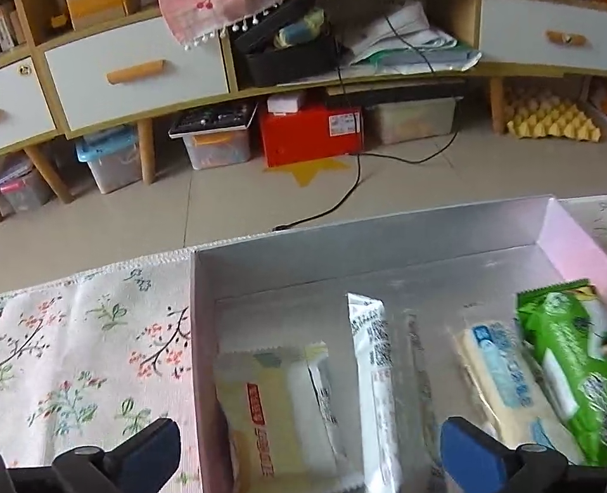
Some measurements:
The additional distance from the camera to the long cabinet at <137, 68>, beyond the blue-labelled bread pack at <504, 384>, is sixty-five centimetres.
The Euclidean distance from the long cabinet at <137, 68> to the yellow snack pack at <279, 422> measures eighty-five centimetres.
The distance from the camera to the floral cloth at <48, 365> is twenty-seven centimetres.
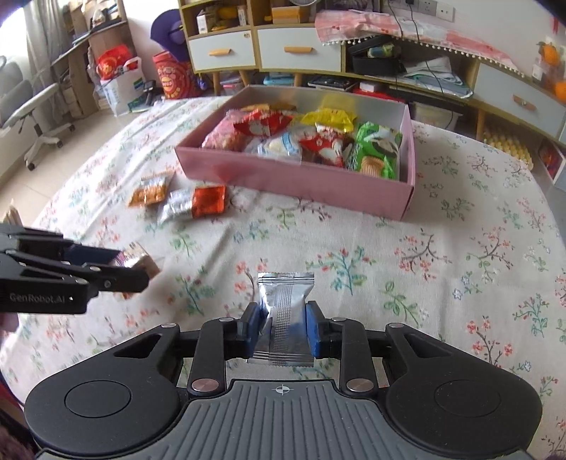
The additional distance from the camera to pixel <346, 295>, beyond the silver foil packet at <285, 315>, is seven centimetres.
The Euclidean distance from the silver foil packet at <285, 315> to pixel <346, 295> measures eight centimetres.
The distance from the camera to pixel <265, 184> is twenty-six centimetres.
